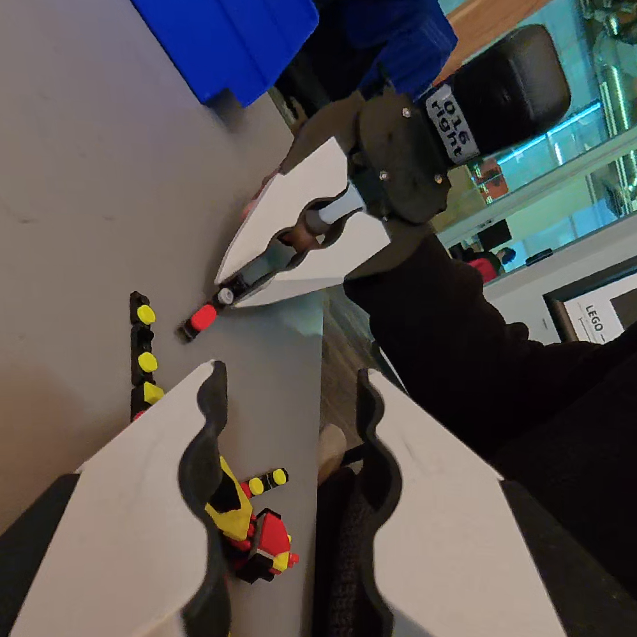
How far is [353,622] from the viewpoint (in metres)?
0.198

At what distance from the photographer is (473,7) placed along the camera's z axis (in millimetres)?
2642

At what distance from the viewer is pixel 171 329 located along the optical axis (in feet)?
0.792

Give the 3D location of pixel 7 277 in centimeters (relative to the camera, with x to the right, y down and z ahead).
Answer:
(-10.3, -1.0, 17.2)

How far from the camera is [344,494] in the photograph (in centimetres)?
32.1

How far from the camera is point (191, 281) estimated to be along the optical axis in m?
0.279

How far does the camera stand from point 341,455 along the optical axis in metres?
0.406

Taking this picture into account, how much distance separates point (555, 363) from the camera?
0.416 m

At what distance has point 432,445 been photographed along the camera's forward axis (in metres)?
0.100

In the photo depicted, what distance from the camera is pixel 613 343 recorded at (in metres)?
0.385

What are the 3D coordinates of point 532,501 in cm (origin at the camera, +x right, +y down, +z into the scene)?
(3.7, 3.3, 8.6)
